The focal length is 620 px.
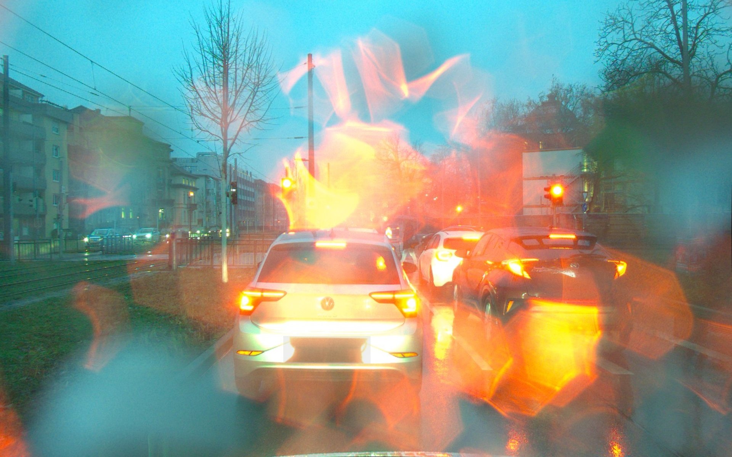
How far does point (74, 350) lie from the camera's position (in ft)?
22.6

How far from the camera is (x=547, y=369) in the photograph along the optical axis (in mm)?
7250

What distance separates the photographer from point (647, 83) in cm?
1441

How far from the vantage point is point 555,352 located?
7235mm

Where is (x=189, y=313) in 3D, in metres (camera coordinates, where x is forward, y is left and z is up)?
(9.63, 2.86, -1.33)

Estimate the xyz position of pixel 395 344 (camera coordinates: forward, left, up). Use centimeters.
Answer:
(510, -20, -94)

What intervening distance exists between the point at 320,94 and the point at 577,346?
2575 cm

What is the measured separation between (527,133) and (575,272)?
166 cm

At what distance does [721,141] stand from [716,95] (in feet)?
3.30

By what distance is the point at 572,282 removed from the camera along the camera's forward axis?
730cm

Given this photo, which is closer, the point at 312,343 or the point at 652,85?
the point at 312,343

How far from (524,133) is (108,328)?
597 cm

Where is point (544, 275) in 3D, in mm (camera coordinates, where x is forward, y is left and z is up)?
(7338, -2063, -571)

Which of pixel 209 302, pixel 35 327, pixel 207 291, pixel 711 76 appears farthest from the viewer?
pixel 711 76

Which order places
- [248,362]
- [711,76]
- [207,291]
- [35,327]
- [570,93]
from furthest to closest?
[711,76]
[207,291]
[35,327]
[570,93]
[248,362]

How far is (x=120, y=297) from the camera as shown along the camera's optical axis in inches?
489

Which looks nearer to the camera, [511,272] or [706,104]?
[511,272]

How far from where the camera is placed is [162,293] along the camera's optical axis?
12.9 metres

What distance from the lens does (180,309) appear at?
1045cm

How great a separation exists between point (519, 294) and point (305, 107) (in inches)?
997

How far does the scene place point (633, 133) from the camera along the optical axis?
14.6 m

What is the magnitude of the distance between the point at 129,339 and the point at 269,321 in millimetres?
3463
